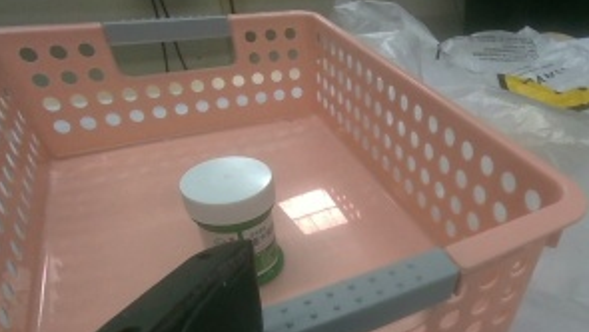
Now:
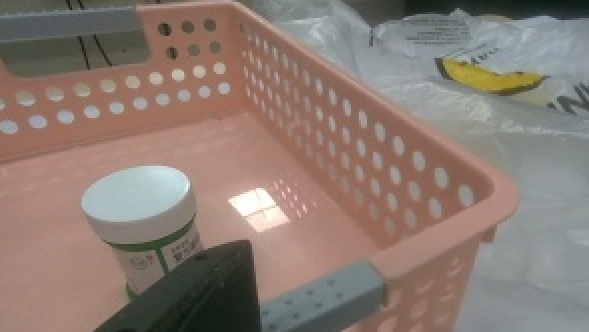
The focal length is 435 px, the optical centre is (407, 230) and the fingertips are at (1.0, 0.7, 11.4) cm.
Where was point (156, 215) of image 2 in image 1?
[244, 199]
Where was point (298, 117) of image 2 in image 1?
[367, 120]
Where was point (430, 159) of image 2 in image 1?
[498, 163]
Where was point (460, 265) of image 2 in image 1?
[521, 267]
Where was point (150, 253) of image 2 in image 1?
[233, 235]
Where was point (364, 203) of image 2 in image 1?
[426, 204]
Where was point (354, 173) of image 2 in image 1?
[419, 175]
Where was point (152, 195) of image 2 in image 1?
[241, 181]
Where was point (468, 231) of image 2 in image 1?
[536, 231]
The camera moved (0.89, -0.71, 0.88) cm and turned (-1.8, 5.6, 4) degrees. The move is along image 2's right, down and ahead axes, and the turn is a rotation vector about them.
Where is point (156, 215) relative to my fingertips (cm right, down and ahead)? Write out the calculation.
Match in image 1: (244, 199)
Lens distortion: small
Without the rotation = (244, 199) rotated by (1.8, -5.6, -4) degrees = (191, 197)
Disparity in x = 191 - 156 = 35 px
Pixels from centre = 191 - 407 = -216 px
Depth = (focal length * move right - pixels from centre * move ahead) / disparity = (435 * 0.89 - (-216) * 0.88) / 35 = (387.15 - (-190.08)) / 35 = 577.23 / 35 = 16.5 cm
Right of the camera = (x - centre x) * depth / focal length = (156 - 407) * 16.5 / 435 = -9.5 cm
Down from the camera = (y - centre y) * depth / focal length = (215 - 230) * 16.5 / 435 = -0.6 cm
Offset = (right, down, depth) - fingertips = (-9.5, -0.6, 16.5) - (1.0, 0.7, 11.4) = (-10.5, -1.3, 5.1) cm
Would closing now pinch that exact spot? no
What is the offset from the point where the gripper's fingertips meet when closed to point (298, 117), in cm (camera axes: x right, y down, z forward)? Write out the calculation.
Match in image 1: (367, 120)
Lens distortion: small
Without the rotation = (367, 120) rotated by (1.8, -5.6, -4) degrees = (315, 108)
Disparity in x = 315 - 298 = 17 px
Pixels from centre = 315 - 407 = -92 px
Depth = (focal length * move right - pixels from centre * move ahead) / disparity = (435 * 0.89 - (-92) * 0.88) / 17 = (387.15 - (-80.96)) / 17 = 468.11 / 17 = 27.5 cm
Right of the camera = (x - centre x) * depth / focal length = (298 - 407) * 27.5 / 435 = -6.9 cm
Down from the camera = (y - centre y) * depth / focal length = (117 - 230) * 27.5 / 435 = -7.1 cm
Offset = (right, down, depth) - fingertips = (-6.9, -7.1, 27.5) - (1.0, 0.7, 11.4) = (-7.9, -7.8, 16.1) cm
Would closing now pinch that exact spot? no
